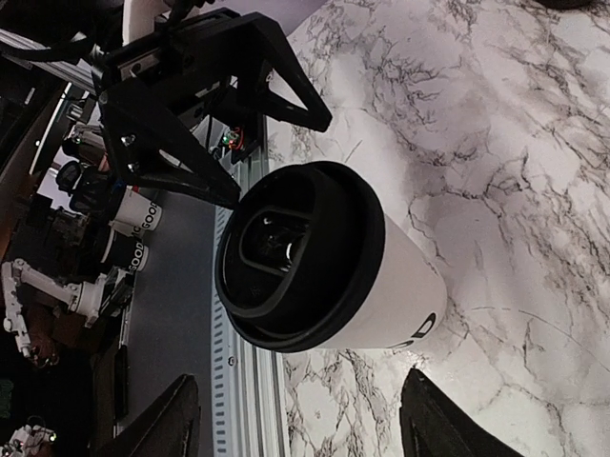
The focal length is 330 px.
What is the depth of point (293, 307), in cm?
11.2
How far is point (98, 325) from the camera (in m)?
0.866
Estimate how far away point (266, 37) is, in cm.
17.4
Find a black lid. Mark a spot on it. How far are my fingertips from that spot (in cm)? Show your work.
Where the fingertips would meet: at (300, 392), depth ≈ 9.4 cm
Black lid: at (301, 247), depth ≈ 11.0 cm
Forward = object depth - fingertip depth = 11.0 - 9.4 = 1.6 cm
Right of the fingertips ≈ 0.0 cm
Down from the fingertips ≈ -4.5 cm
Straight-line distance = √(forward² + right² + down²) = √(1.6² + 0.0² + (-4.5)²) = 4.8 cm
